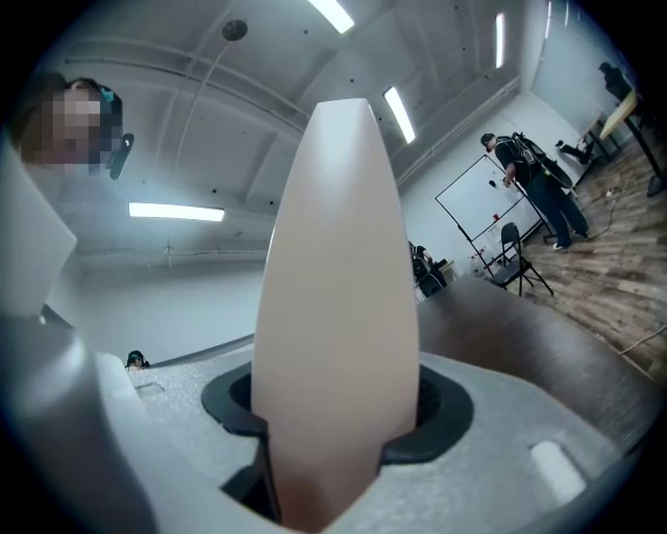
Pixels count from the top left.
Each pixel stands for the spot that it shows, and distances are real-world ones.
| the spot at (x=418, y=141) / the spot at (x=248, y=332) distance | 579 cm |
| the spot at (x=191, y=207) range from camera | 150 cm |
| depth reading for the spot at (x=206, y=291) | 253 cm |
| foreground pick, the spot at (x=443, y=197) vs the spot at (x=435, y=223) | the spot at (x=443, y=197) |
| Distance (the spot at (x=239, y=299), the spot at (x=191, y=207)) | 200 cm |
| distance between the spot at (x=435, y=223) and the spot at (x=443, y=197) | 124 cm |
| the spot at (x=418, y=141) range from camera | 306 cm |
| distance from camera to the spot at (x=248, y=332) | 270 cm |
